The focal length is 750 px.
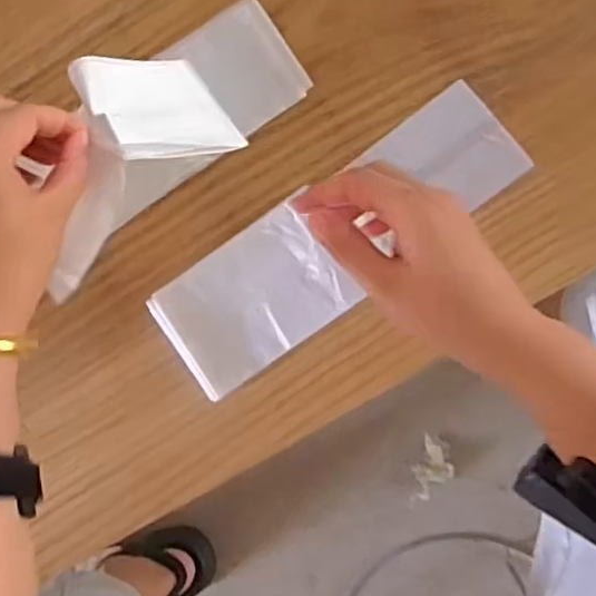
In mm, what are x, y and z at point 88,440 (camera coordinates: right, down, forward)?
(-143, 97, 508)

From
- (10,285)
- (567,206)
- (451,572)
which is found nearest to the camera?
(10,285)

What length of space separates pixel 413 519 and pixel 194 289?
2.027 feet

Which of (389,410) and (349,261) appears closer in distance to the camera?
(349,261)

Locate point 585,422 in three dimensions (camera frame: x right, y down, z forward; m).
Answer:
(0.135, 0.058, 0.361)

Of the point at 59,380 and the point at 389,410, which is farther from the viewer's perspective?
the point at 389,410

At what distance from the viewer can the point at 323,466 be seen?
101.7cm

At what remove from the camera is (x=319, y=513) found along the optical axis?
3.343 feet

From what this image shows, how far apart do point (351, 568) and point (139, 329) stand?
62.9cm

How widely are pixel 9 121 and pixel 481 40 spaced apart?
0.31 meters

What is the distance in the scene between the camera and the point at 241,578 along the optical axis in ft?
3.34

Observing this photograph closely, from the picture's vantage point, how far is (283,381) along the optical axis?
1.645 ft

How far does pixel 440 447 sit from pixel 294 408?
53.1 centimetres

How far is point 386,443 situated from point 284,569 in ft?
0.72

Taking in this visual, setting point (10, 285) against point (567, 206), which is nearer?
point (10, 285)

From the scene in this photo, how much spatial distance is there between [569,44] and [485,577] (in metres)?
0.69

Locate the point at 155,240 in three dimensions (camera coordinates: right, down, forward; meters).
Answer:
(-0.098, -0.040, 0.511)

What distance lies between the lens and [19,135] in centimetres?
38.1

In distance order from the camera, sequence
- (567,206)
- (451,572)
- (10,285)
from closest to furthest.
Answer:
(10,285) → (567,206) → (451,572)

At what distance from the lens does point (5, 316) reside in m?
0.38

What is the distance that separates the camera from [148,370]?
1.671 feet

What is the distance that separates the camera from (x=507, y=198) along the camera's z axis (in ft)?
1.62

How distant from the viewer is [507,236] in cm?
48.5
